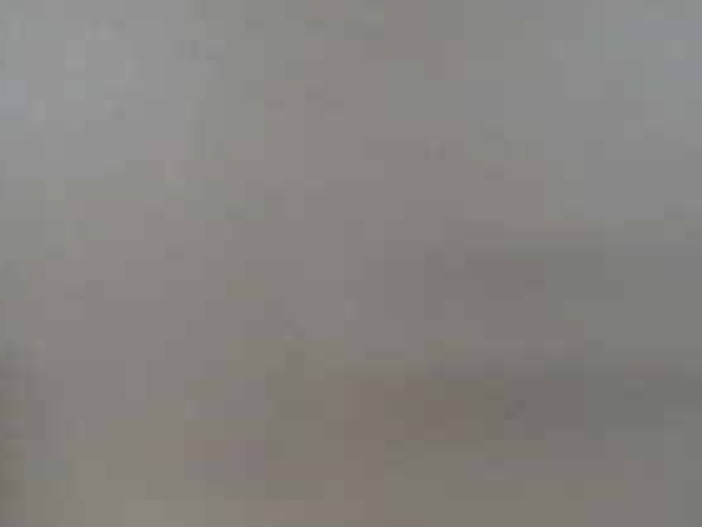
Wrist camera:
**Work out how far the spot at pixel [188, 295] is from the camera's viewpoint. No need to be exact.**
26 inches

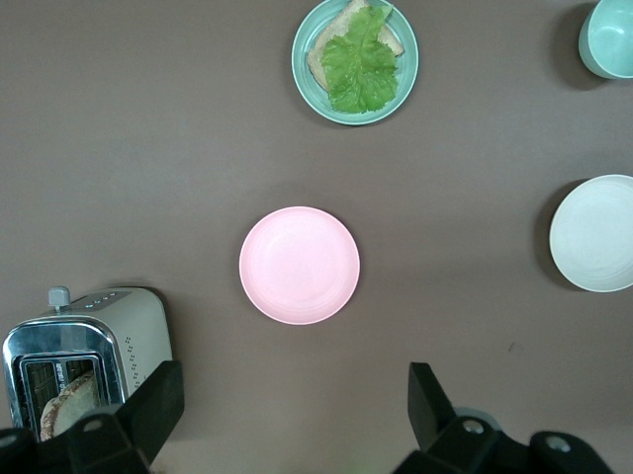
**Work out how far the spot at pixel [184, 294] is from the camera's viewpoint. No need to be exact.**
26 inches

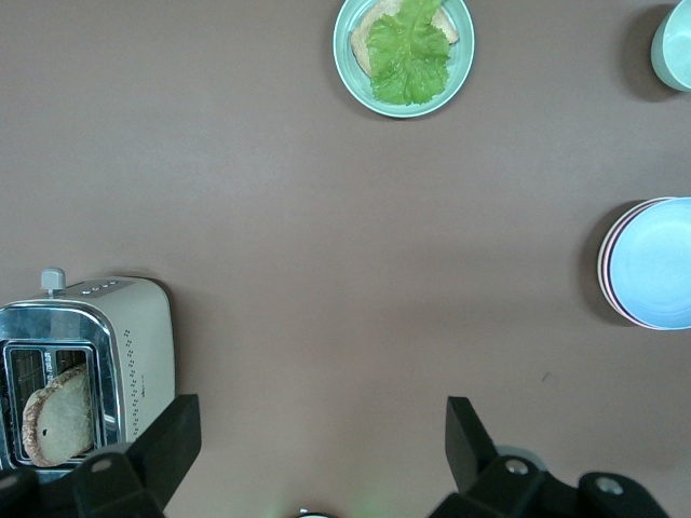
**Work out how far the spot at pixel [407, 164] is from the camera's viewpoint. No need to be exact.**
25 inches

